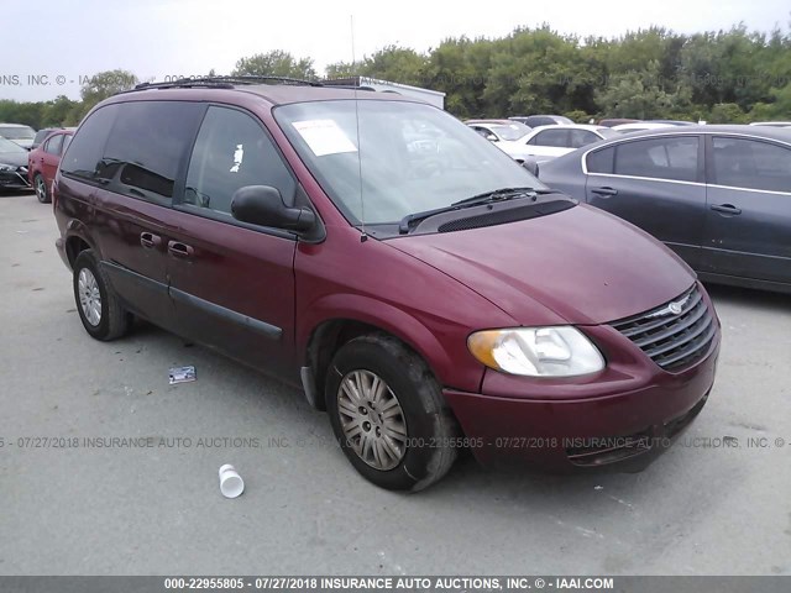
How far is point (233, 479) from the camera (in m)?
3.090
